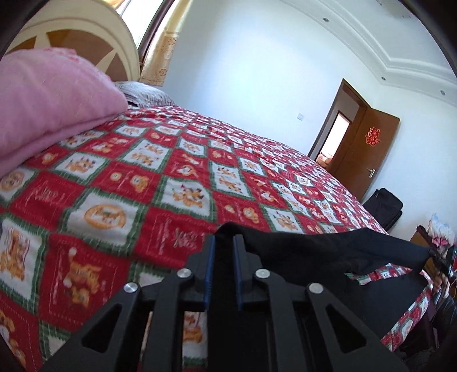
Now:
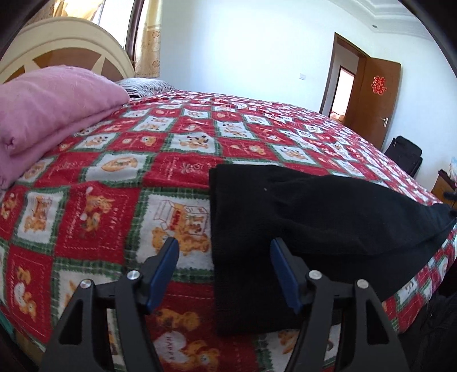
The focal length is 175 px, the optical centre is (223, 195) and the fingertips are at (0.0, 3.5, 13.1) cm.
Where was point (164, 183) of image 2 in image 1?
[157, 259]
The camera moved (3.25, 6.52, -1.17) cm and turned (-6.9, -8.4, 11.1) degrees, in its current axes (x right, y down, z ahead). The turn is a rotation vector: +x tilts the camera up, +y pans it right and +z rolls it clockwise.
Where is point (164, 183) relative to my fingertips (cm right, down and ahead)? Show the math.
Match in image 1: (157, 259)
Lens distortion: too large to triangulate
Depth by eye ≈ 17.8 cm
Right of the camera ≈ -6.2 cm
Down from the camera ≈ -1.2 cm
Offset = (right, down, depth) - fingertips = (-6.2, -1.2, 17.8) - (0.0, 3.5, 13.1) = (-6.2, -4.7, 4.7) cm
Between the fingers? no
